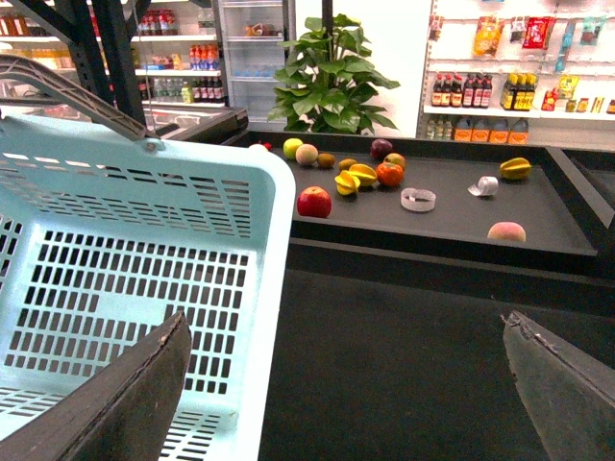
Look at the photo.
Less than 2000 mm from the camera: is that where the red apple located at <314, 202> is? yes
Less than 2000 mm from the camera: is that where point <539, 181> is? yes
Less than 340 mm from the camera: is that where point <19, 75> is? yes
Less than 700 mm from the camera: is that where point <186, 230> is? yes
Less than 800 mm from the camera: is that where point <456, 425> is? yes
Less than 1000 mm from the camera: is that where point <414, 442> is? yes
